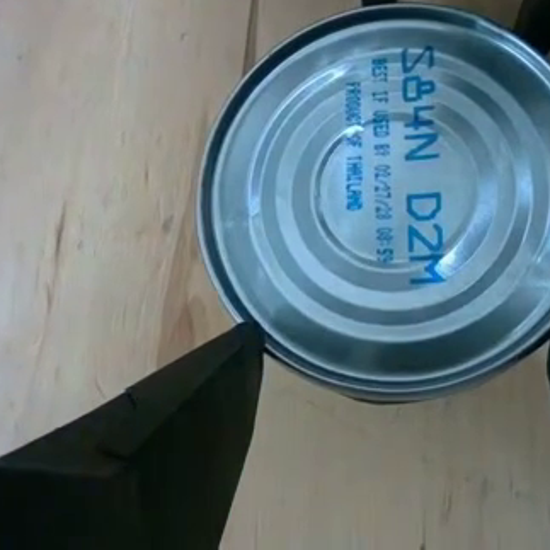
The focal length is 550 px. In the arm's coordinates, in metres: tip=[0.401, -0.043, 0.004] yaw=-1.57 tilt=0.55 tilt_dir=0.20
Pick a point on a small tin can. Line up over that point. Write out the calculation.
Small tin can: at (401, 186)
Going straight down, the gripper lands at: (410, 344)
Error right in the image ~ -0.001 m
Error up in the image ~ 0.027 m
Image right, in the arm's axes = (cos(yaw), sin(yaw)) = (cos(-1.57), sin(-1.57)) = (0.001, -1.000)
Image up, in the arm's axes = (-sin(yaw), cos(yaw)) = (1.000, 0.001)
Move = error right * image right + error up * image up = -0.001 * (0.001, -1.000) + 0.027 * (1.000, 0.001) = (0.027, 0.001) m
Goal = tip + move = (0.401, -0.043) + (0.027, 0.001) = (0.428, -0.042) m
Distance to move = sqrt(0.027**2 + 0.001**2) = 0.027 m
Lined up already (within 0.02 m)? 0.027 >= 0.02, so no
